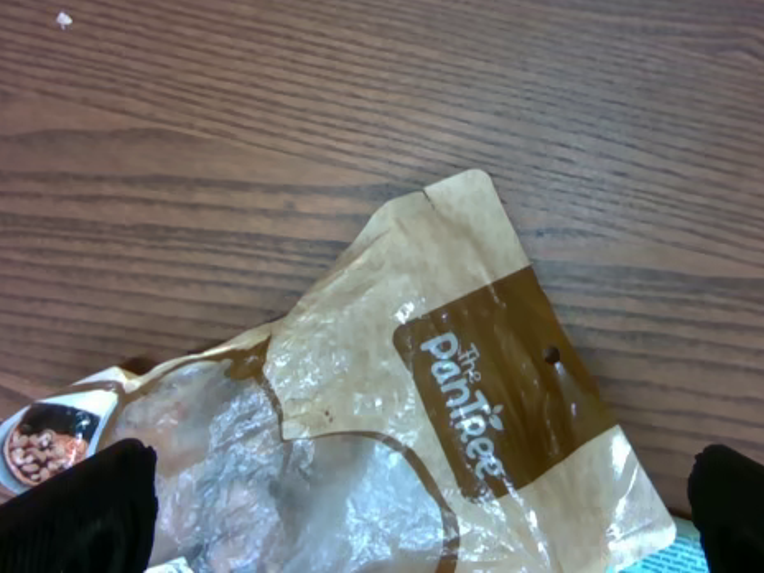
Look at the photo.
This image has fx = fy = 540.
Operator: Do we move right or left to line up with the snack bag at (387, 438)?
Robot: left
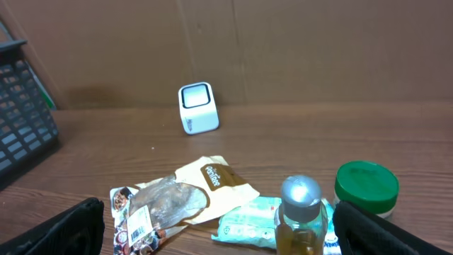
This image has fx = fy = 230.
Operator: Do we move right or left to line up with the jar at (367, 184)?
Robot: right
